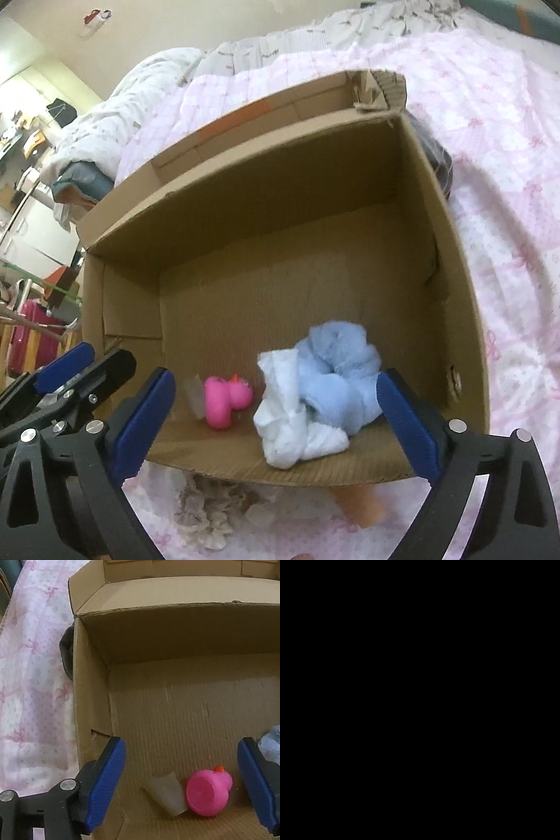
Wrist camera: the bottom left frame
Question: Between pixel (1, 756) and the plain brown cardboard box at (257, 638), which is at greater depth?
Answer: pixel (1, 756)

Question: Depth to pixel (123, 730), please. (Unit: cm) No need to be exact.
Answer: about 24 cm

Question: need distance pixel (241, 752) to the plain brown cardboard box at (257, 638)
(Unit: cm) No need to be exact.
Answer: about 16 cm

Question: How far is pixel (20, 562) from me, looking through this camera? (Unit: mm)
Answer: about 361 mm

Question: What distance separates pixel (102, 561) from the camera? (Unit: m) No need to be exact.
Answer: about 0.27 m

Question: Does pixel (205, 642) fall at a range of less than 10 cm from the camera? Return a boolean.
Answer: false

